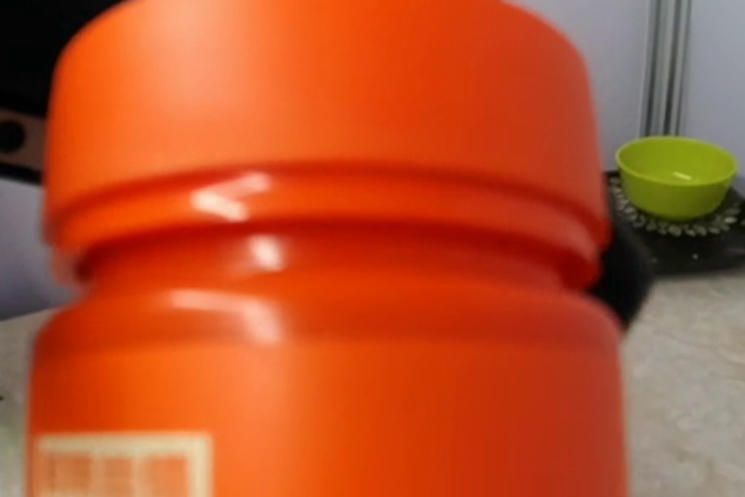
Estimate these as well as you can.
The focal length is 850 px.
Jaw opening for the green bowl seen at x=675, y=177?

About 100mm.

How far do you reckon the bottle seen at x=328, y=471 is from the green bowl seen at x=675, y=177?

About 829mm.

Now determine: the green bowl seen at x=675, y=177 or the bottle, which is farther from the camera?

The green bowl.

